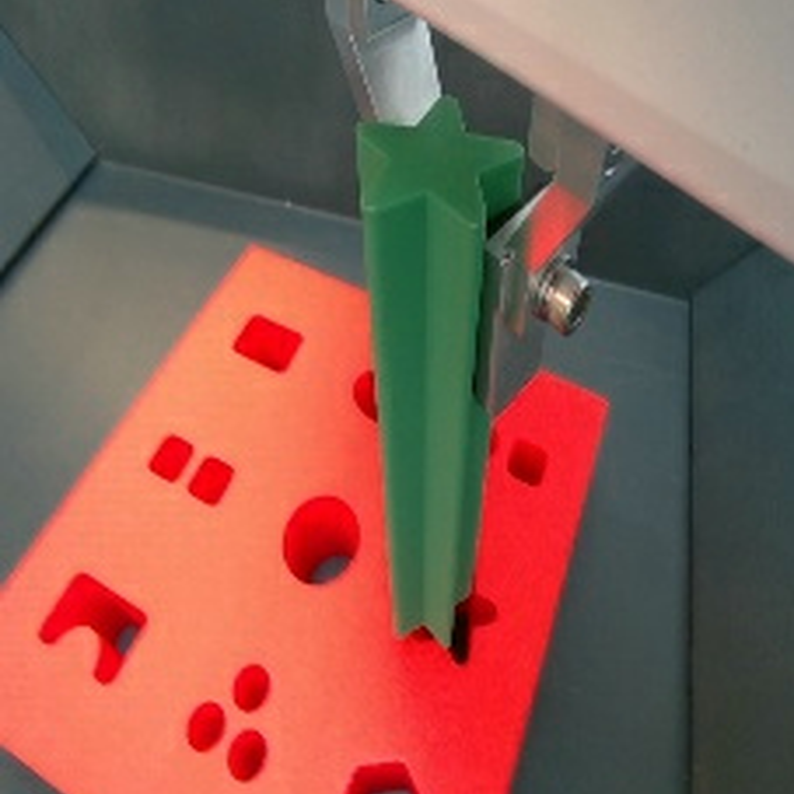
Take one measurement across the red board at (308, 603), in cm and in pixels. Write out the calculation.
Real span ≈ 22.8 cm
Opposite edges: (70, 497), (530, 703)
Apparent span = √((530 − 70)² + (703 − 497)²) = 504 px
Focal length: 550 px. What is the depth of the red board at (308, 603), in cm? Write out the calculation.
Depth = focal length × real span ÷ apparent span = 550 × 22.8 ÷ 504 = 24.9 cm
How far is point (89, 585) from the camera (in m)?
0.252
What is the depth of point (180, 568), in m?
0.248
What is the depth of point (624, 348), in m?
0.373
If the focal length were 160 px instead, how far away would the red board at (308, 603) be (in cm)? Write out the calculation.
Depth = focal length × real span ÷ apparent span = 160 × 22.8 ÷ 504 = 7.2 cm
